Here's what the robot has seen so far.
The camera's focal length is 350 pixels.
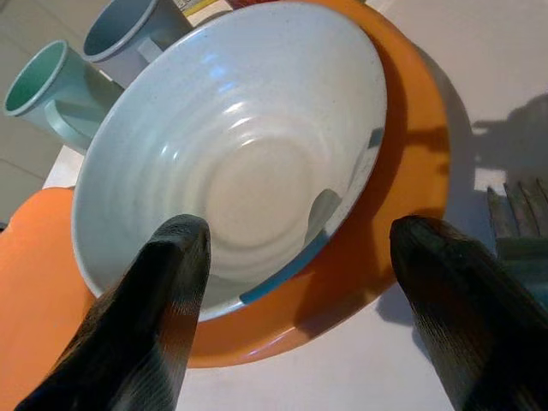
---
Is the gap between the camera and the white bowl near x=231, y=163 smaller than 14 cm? No
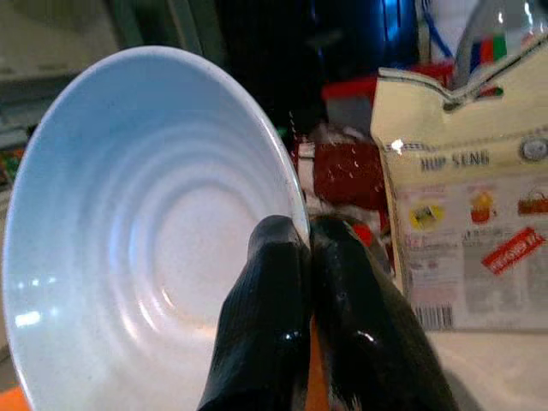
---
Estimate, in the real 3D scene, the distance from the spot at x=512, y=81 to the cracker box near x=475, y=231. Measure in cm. 11.8
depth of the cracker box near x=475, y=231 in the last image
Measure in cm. 26.4
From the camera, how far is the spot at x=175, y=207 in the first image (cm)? 20.1
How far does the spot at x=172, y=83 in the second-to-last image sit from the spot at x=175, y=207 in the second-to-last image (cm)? 7.2
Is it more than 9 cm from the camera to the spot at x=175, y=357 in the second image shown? Yes
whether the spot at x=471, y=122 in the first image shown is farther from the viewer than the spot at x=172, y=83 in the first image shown No
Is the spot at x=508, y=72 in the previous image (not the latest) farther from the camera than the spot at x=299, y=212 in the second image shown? Yes
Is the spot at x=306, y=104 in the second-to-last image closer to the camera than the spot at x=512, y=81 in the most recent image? Yes
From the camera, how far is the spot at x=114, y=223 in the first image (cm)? 18.0
